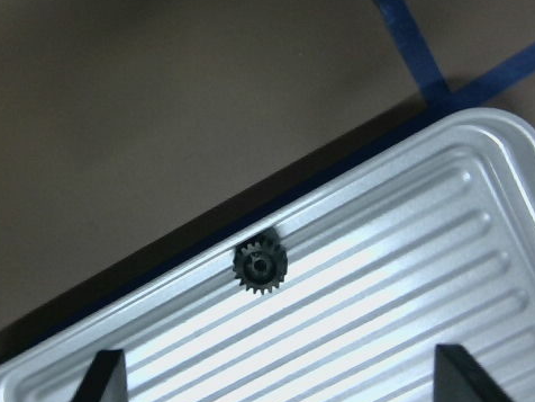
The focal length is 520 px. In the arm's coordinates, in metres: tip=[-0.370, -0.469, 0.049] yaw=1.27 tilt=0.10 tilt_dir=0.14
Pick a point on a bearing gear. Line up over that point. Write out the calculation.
Bearing gear: pixel (260, 261)
Spot straight below the gripper: (263, 294)
Error right in the picture ~ 0.000 m
Error up in the picture ~ 0.011 m
Picture right, in the arm's axes = (cos(yaw), sin(yaw)) = (cos(1.27), sin(1.27)) = (0.296, 0.955)
Picture up, in the arm's axes = (-sin(yaw), cos(yaw)) = (-0.955, 0.296)
Move = error right * picture right + error up * picture up = 0.000 * (0.296, 0.955) + 0.011 * (-0.955, 0.296) = (-0.011, 0.003) m
Target = tip + move = (-0.370, -0.469) + (-0.011, 0.003) = (-0.381, -0.466) m
Length of the move = sqrt((-0.011)**2 + 0.003**2) = 0.011 m
Lined up before the move (within 0.02 m)? 0.011 < 0.02, so yes
